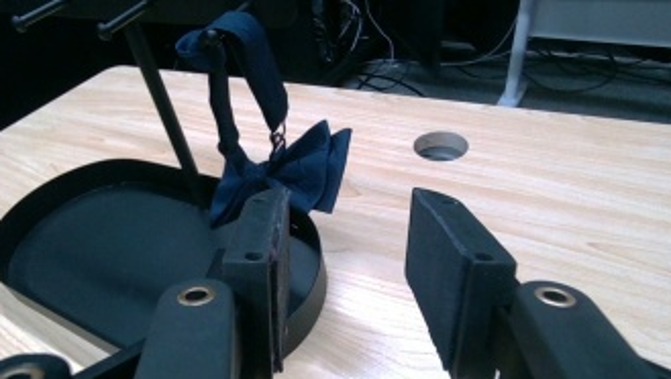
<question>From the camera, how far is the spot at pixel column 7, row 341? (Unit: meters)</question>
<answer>0.301 m</answer>
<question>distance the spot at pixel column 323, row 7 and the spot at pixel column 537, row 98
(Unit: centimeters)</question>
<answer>86.0 cm</answer>
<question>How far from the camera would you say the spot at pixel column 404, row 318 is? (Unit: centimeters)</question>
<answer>28.1 cm</answer>
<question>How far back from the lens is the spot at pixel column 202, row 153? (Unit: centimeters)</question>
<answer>46.2 cm</answer>
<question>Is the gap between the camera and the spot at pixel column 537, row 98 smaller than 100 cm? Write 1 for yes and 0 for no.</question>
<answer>0</answer>
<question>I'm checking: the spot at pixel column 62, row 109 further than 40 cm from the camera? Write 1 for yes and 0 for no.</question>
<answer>1</answer>
